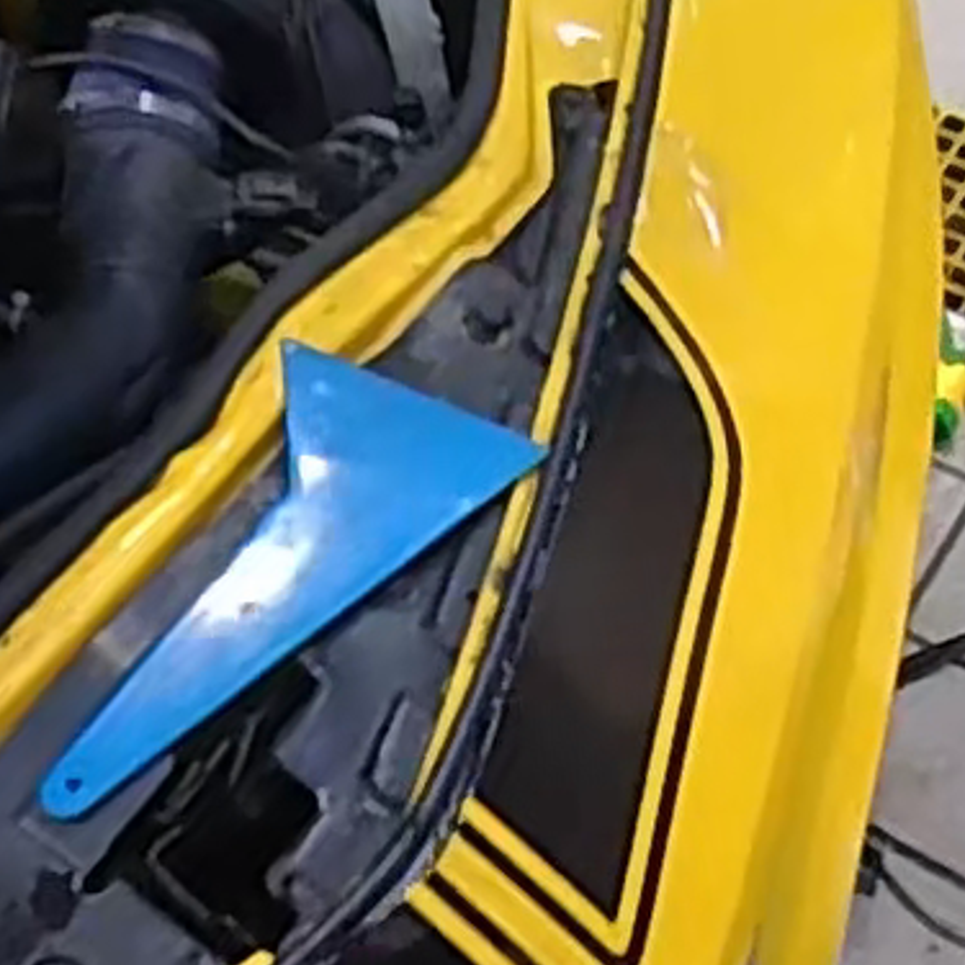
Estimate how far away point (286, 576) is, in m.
0.752
